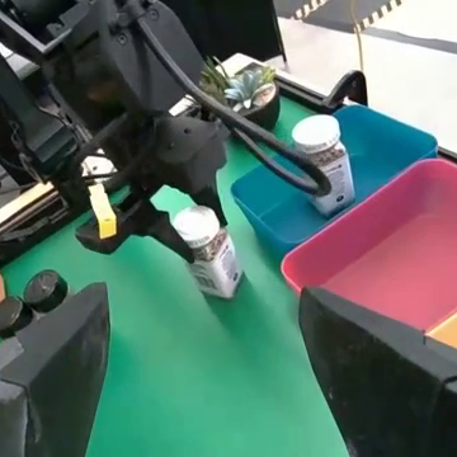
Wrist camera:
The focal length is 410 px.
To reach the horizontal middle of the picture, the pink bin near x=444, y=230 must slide left.
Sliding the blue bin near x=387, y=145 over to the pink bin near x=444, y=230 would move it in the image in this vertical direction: down.
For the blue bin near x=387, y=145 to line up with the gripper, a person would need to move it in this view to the left.
